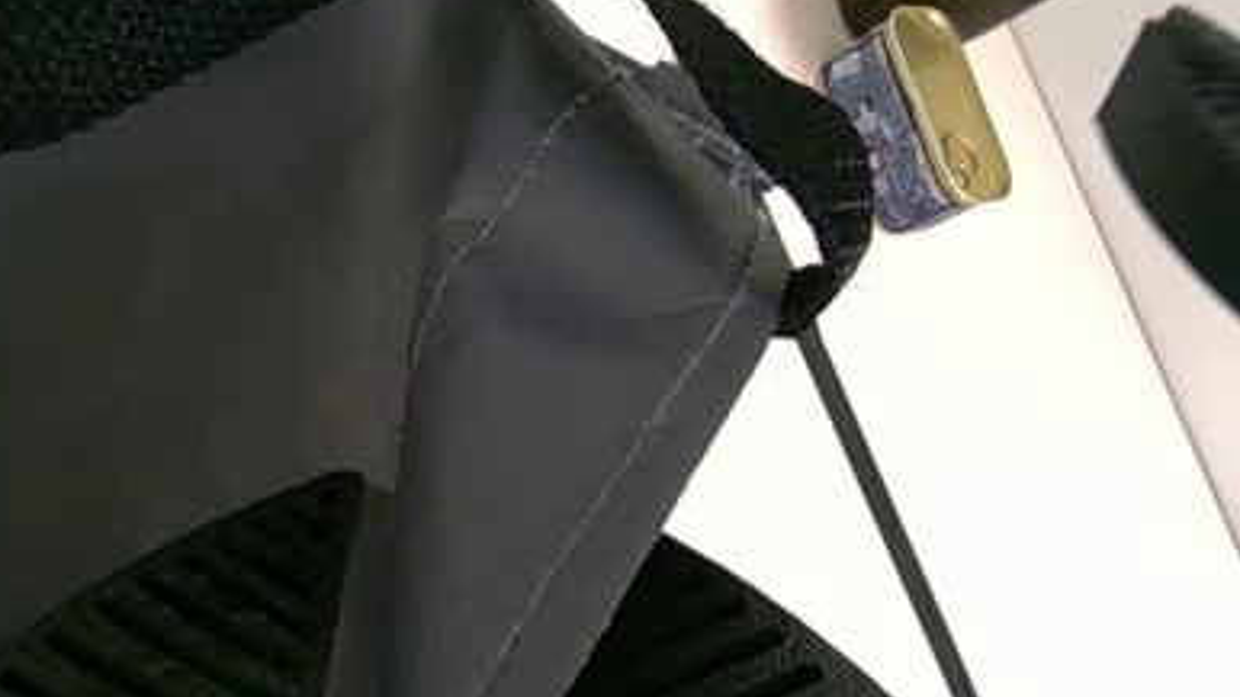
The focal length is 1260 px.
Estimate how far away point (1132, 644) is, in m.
0.63
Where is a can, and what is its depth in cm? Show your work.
Location: (904, 91)
Endpoints: (877, 30), (953, 214)
Span in the image = √((953 - 877)² + (214 - 30)²) = 199 px
Physical span ≈ 9.2 cm
Depth = focal length × physical span / span in the image = 1260 × 9.2 / 199 = 58.3 cm
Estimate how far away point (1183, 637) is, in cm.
65.7
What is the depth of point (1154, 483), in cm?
68.7
